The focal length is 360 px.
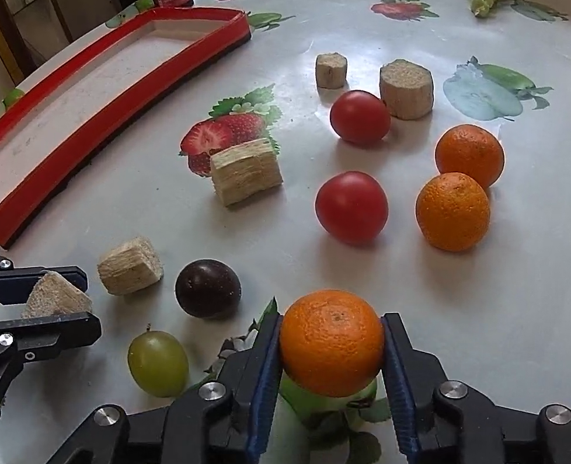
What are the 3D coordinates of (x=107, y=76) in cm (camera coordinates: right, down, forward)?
(-20.7, -17.3, 34.5)

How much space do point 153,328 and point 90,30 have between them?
231.5cm

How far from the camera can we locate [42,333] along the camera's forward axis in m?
0.128

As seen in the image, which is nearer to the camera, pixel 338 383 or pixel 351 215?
pixel 338 383

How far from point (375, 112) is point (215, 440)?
0.174 metres

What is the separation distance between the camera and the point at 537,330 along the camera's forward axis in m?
0.122

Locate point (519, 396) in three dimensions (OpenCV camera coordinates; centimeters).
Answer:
(9.1, 6.6, 10.9)

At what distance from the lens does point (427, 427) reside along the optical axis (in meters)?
0.067

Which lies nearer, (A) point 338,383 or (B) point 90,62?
(A) point 338,383

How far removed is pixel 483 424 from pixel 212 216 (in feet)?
0.535

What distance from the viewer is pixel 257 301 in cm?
15.9

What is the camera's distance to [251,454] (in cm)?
6.6

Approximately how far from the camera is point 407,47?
26.6 centimetres

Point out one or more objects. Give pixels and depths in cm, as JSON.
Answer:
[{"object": "dark plum", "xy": [207, 288], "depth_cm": 14.3}, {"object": "green fruit", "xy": [157, 364], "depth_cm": 12.8}]

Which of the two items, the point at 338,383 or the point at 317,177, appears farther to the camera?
the point at 317,177

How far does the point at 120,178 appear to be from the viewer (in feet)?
0.754

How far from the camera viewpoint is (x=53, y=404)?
0.471 feet
